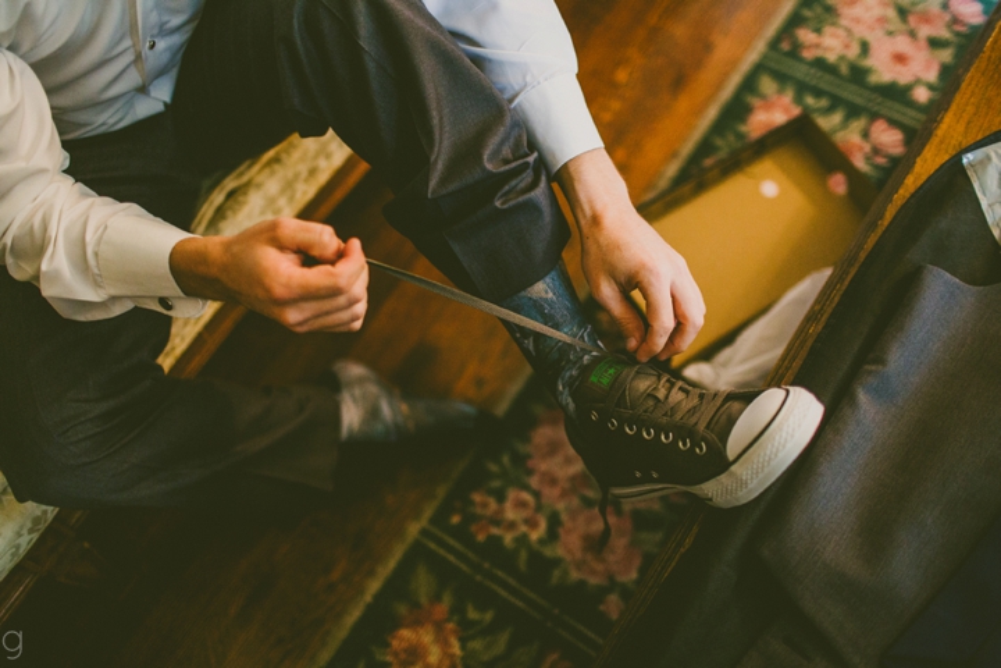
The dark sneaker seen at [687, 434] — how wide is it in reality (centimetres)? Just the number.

10.7

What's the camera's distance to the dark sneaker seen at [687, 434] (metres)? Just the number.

0.686

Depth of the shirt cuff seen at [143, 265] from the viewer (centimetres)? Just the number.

62.3

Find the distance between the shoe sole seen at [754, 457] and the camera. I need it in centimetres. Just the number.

62.7

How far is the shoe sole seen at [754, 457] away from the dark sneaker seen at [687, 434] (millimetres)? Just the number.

76

